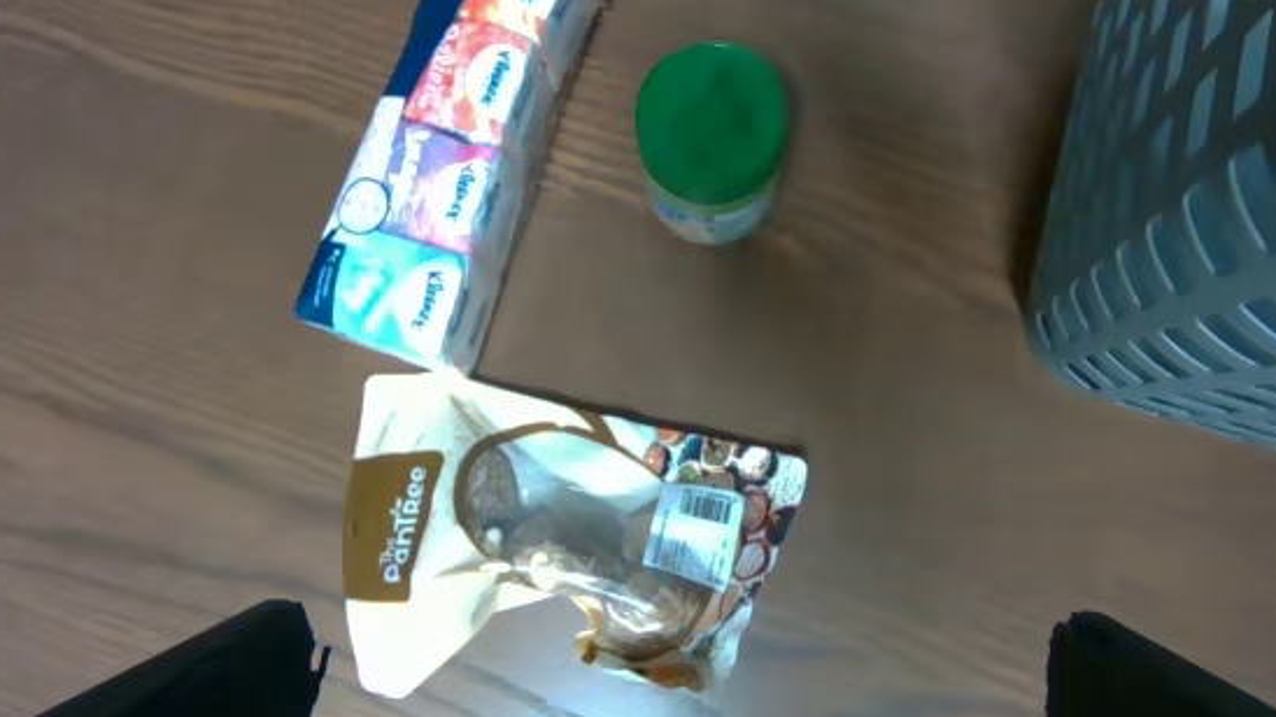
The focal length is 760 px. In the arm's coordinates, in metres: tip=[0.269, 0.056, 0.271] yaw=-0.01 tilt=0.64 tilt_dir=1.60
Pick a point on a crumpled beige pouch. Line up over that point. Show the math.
Crumpled beige pouch: at (564, 545)
Going straight down, the gripper lands at: (695, 556)
Error right in the image ≈ -0.058 m
Error up in the image ≈ 0.005 m
Image right, in the arm's axes = (cos(yaw), sin(yaw)) = (cos(-0.01), sin(-0.01)) = (1.000, -0.010)
Image up, in the arm's axes = (-sin(yaw), cos(yaw)) = (0.010, 1.000)
Move = error right · image right + error up · image up = -0.058 · (1.000, -0.010) + 0.005 · (0.010, 1.000) = (-0.058, 0.006) m
Target = tip + move = (0.269, 0.056) + (-0.058, 0.006) = (0.211, 0.062) m
Length of the move = √((-0.058)² + 0.006²) = 0.058 m
Lined up before the move (within 0.02 m)? 0.058 ≥ 0.02, so no
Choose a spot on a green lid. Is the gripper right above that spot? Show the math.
Green lid: at (713, 129)
Going straight down, the gripper lands at: (695, 556)
Error right in the image ≈ 0.007 m
Error up in the image ≈ 0.182 m
Image right, in the arm's axes = (cos(yaw), sin(yaw)) = (cos(-0.01), sin(-0.01)) = (1.000, -0.010)
Image up, in the arm's axes = (-sin(yaw), cos(yaw)) = (0.010, 1.000)
Move = error right · image right + error up · image up = 0.007 · (1.000, -0.010) + 0.182 · (0.010, 1.000) = (0.009, 0.182) m
Target = tip + move = (0.269, 0.056) + (0.009, 0.182) = (0.278, 0.238) m
Length of the move = √(0.009² + 0.182²) = 0.182 m
Lined up (within 0.02 m)? 0.182 ≥ 0.02, so no
